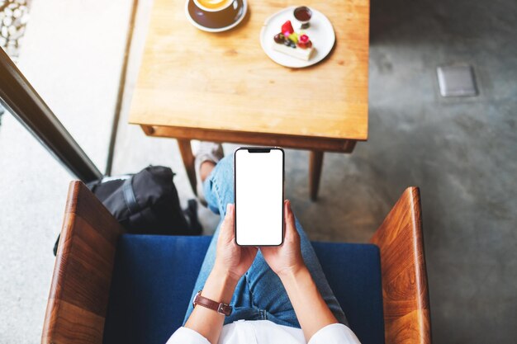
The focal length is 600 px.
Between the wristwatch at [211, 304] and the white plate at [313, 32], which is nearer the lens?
The wristwatch
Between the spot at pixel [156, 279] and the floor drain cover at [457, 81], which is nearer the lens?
The spot at pixel [156, 279]
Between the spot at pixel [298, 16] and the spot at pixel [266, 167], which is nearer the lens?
The spot at pixel [266, 167]
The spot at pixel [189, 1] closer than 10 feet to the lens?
Yes
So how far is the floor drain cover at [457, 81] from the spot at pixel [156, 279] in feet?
3.6 feet
